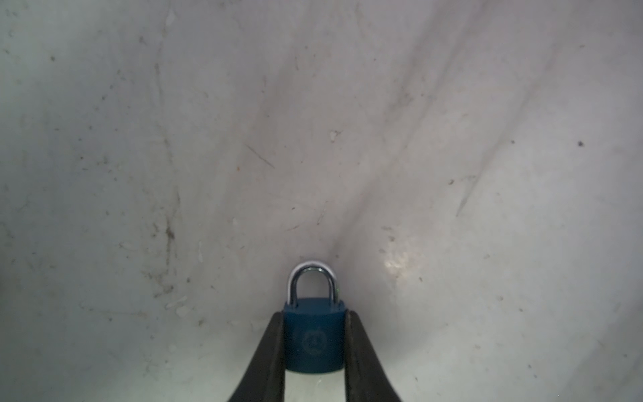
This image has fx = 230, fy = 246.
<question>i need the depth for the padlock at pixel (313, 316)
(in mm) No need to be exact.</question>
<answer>Estimated at 85 millimetres.</answer>
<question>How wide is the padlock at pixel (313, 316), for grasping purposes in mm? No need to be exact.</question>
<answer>About 23 millimetres.</answer>
